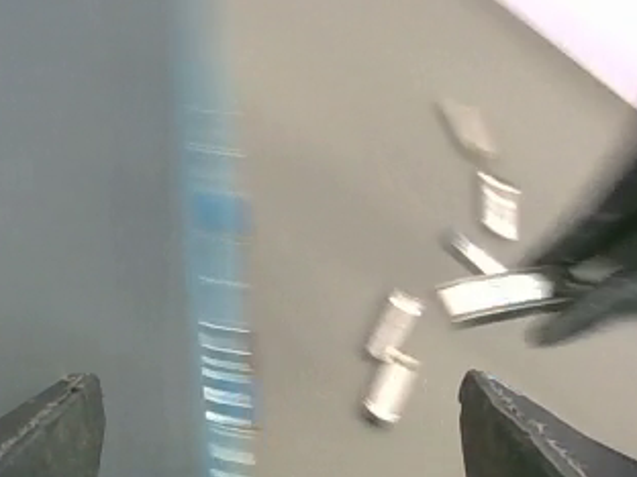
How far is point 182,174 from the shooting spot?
0.213m

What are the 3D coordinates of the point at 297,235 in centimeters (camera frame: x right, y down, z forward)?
(-1.6, -0.2, 58.5)

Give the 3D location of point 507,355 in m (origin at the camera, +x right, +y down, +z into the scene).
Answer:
(0.139, 0.087, 0.593)

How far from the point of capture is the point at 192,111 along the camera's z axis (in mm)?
225

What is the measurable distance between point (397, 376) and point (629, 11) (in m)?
0.462

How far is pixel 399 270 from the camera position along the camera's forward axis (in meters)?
0.599

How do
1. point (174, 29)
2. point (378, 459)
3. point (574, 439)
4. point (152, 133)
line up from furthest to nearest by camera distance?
1. point (378, 459)
2. point (174, 29)
3. point (152, 133)
4. point (574, 439)

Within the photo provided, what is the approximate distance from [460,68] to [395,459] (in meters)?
0.374

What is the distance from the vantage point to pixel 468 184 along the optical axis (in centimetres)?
66.4

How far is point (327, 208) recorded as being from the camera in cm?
60.6

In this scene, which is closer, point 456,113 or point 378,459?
point 378,459

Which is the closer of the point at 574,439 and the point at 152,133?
the point at 574,439

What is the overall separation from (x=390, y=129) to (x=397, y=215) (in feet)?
0.273

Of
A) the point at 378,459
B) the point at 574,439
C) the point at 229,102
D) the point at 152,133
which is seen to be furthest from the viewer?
the point at 229,102

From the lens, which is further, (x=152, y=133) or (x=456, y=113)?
(x=456, y=113)

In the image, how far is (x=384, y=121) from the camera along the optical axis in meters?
0.669

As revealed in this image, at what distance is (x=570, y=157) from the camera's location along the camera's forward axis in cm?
72.3

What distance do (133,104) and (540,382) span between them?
45.4 cm

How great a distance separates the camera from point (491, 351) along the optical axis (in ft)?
1.936

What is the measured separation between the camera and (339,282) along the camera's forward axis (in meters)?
0.577

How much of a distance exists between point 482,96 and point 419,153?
0.104 metres

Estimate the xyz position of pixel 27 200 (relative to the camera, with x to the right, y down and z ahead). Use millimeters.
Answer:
(-71, -9, 192)

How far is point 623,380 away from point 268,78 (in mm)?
365
